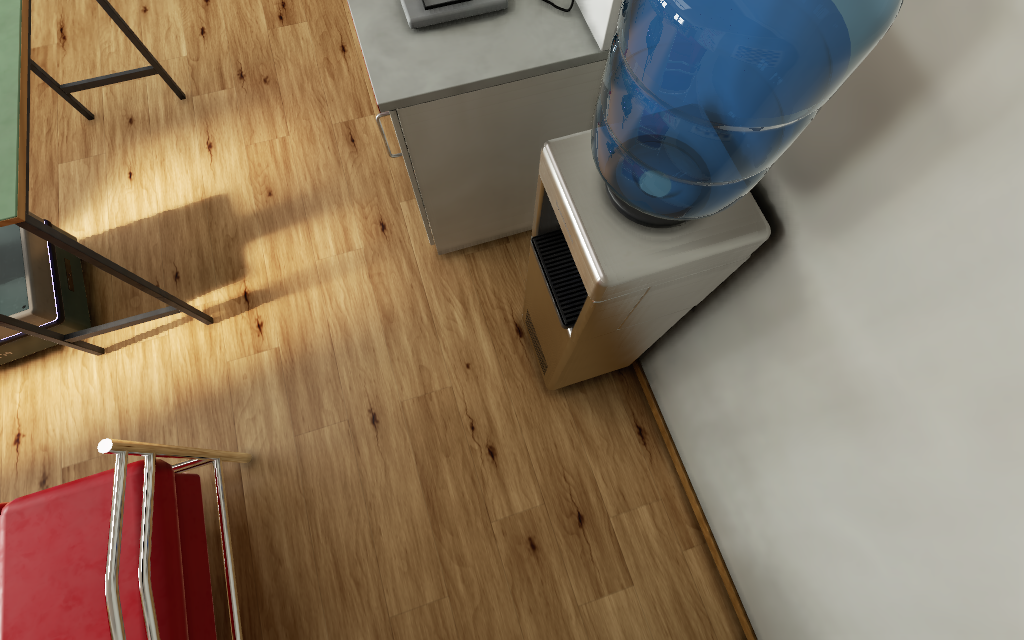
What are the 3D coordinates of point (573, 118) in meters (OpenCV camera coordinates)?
(0.180, -0.589, 1.356)

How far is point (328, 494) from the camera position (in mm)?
1556

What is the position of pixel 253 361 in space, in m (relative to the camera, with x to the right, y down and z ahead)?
(-0.948, 0.152, 1.700)

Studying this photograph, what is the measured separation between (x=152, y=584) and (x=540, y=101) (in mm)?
1528

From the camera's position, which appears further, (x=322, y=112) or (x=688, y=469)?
(x=322, y=112)

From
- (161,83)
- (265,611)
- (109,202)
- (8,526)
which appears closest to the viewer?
(8,526)

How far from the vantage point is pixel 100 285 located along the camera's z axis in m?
1.787

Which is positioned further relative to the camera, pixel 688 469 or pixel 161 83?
pixel 161 83

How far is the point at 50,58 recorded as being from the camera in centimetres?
215.1

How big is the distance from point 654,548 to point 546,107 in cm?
140.6

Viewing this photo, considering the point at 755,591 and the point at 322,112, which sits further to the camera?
the point at 322,112

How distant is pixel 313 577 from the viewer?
1.474 meters

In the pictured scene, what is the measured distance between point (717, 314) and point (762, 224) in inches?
13.18

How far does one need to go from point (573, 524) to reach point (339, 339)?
41.76 inches

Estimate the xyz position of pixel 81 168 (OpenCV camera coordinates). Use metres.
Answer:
(-1.818, -0.640, 1.958)

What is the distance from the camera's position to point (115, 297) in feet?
5.813

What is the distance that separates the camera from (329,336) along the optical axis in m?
1.736

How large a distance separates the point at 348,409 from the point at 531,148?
1.084 metres

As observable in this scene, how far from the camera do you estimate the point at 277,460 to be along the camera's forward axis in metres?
1.588

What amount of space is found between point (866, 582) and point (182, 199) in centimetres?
248.7

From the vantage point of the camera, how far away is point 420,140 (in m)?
1.244

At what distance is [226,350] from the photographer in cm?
171.1

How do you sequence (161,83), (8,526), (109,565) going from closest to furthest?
1. (109,565)
2. (8,526)
3. (161,83)
